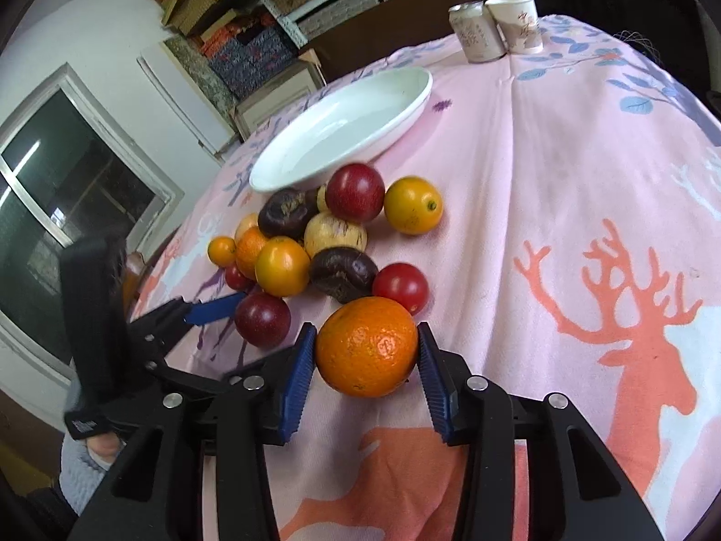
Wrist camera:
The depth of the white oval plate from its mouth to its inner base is 30 mm.
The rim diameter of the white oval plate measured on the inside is 245 mm.
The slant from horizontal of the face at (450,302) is 0°.
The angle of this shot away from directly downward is 47°.
